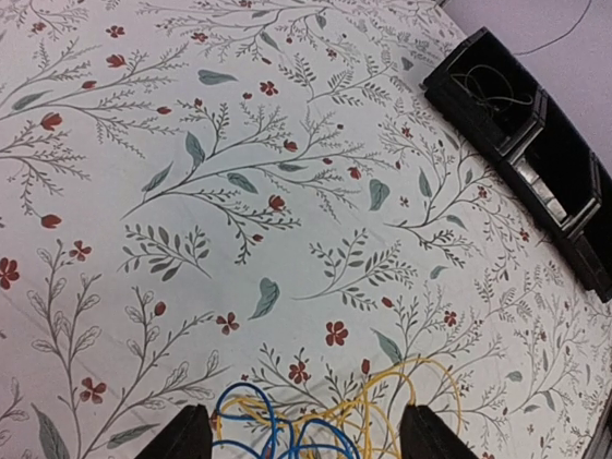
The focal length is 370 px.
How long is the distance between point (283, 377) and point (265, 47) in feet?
0.918

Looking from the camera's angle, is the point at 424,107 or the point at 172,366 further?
the point at 424,107

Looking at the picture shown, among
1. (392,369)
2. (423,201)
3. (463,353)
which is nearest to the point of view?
(392,369)

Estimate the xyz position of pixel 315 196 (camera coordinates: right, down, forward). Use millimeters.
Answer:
(7, -23, 264)

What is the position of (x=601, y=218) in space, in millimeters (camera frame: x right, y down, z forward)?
(454, -19, 448)

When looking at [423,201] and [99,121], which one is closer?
[99,121]

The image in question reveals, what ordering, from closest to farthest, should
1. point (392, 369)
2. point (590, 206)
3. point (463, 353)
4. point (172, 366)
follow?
point (172, 366), point (392, 369), point (463, 353), point (590, 206)

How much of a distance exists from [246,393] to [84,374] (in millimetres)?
86

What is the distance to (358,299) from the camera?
24.3 cm

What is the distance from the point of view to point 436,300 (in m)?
0.272

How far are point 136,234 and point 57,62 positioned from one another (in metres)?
0.159

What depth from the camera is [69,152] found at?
0.198 meters

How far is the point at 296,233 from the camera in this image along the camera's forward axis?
244mm

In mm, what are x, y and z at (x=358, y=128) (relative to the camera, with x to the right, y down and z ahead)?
(46, -89, 318)

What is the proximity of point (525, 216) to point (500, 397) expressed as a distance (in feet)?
0.742

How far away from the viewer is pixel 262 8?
0.346 metres

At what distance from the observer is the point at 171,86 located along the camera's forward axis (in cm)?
25.2

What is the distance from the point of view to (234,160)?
0.247 m

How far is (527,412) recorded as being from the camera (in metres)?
0.266

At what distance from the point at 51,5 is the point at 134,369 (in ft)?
1.024

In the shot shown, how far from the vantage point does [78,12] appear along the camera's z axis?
245 mm

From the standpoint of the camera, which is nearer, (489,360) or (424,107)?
(489,360)

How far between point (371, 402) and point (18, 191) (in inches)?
9.91
